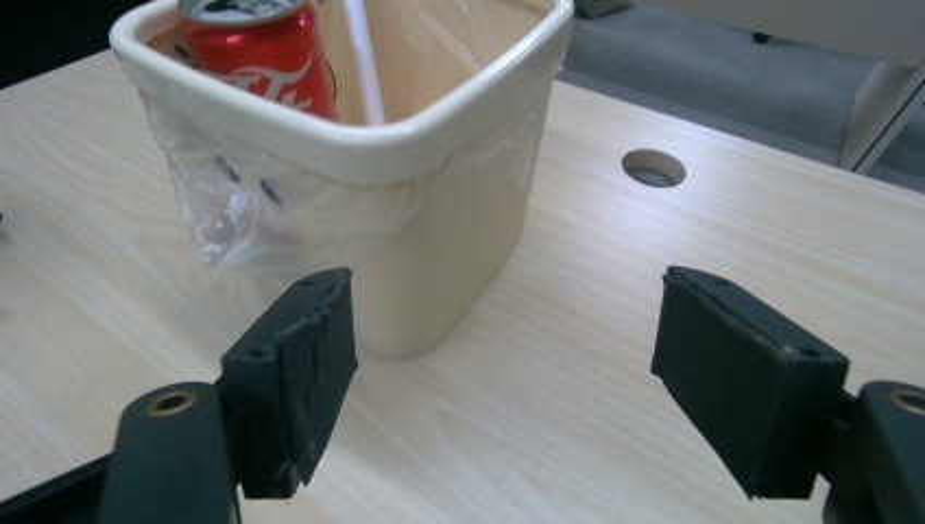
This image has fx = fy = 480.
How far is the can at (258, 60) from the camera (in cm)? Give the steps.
Real size ≈ 5.6 cm
Edge pixels: (193, 60), (326, 60)
Size in pixels = 326 − 193 = 133 px
Distance = focal length × real size / size in pixels = 480 × 5.6 / 133 = 20.2 cm
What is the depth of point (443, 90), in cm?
30.0
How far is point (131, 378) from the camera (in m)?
0.25
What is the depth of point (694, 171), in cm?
37.3
